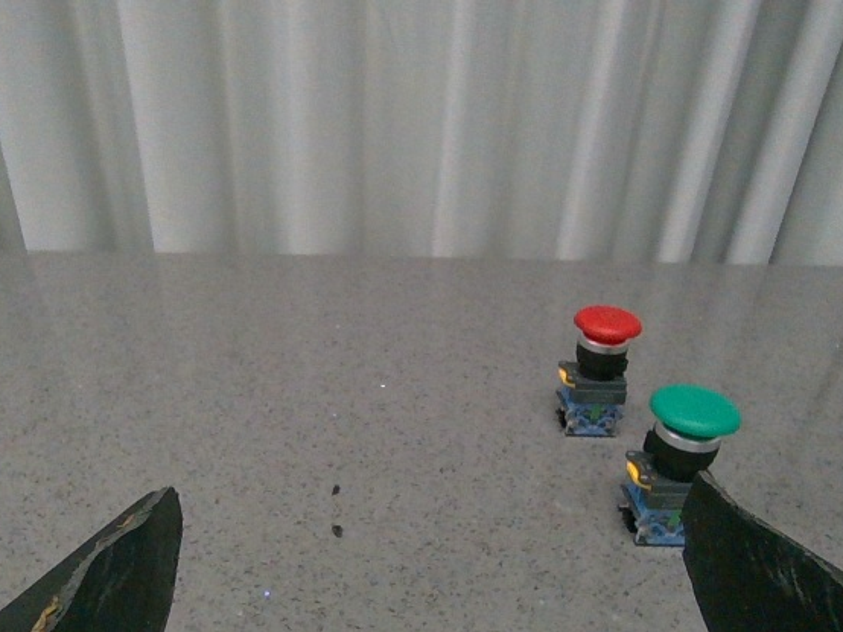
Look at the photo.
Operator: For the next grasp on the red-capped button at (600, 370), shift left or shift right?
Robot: right
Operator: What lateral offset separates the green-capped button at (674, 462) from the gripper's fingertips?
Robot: right: 13.4 centimeters
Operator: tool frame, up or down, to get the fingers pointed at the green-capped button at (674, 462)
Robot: down
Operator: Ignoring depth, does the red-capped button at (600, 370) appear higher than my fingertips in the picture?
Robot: yes
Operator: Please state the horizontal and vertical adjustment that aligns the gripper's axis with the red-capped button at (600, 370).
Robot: right: 13.1 centimeters / down: 10.9 centimeters
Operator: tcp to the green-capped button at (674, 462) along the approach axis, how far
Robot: about 14.3 centimeters
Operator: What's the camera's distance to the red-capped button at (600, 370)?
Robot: about 36.0 centimeters
